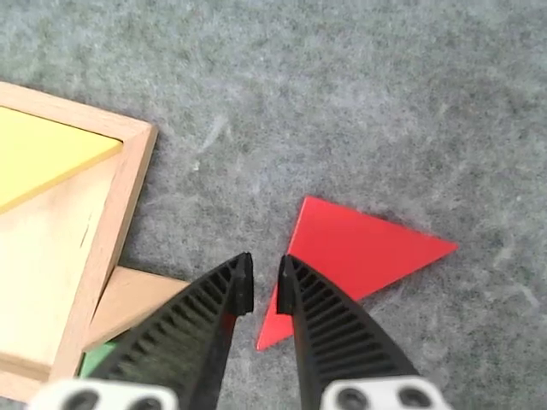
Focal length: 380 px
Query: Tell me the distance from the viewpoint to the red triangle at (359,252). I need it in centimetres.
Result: 16.2 centimetres.
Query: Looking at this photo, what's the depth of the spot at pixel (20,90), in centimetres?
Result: 16.5 centimetres.
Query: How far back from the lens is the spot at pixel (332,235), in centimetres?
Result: 16.3 centimetres.
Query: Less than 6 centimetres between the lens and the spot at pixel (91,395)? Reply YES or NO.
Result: NO.
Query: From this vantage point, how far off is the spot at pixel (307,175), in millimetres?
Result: 173 millimetres.
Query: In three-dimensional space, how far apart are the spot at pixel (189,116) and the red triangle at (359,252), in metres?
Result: 0.097 metres.
